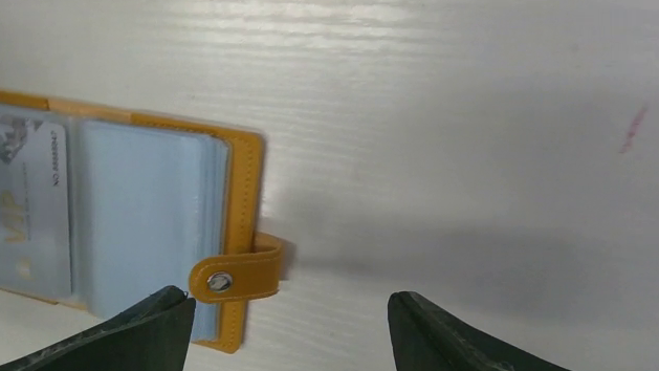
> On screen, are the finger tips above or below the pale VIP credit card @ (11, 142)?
In the photo, the finger tips are below the pale VIP credit card @ (11, 142).
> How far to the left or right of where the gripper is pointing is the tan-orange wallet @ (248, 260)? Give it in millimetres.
I'd say 16 mm to the left.
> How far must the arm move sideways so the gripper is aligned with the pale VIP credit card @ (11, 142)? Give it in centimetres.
About 12.8 cm to the left, I think.
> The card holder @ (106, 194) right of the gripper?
no
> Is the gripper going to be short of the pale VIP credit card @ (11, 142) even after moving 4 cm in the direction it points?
yes
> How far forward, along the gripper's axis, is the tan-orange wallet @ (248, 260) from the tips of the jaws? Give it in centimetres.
2.8 cm or so.
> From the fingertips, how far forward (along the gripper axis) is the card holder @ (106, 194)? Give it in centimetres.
I'd say 6.3 cm.
